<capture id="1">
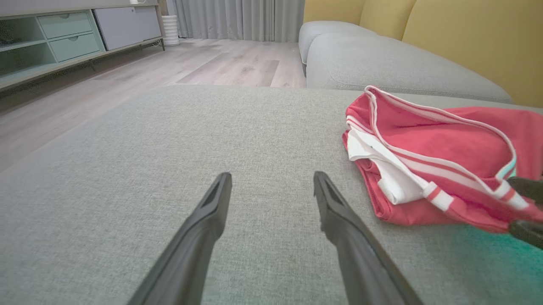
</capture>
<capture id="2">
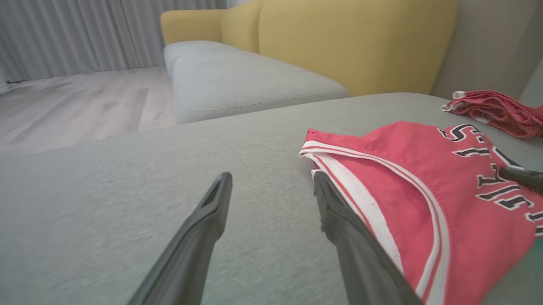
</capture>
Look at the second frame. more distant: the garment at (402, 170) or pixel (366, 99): pixel (366, 99)
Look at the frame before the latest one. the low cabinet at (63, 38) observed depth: 1359mm
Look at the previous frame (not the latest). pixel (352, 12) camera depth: 2241mm
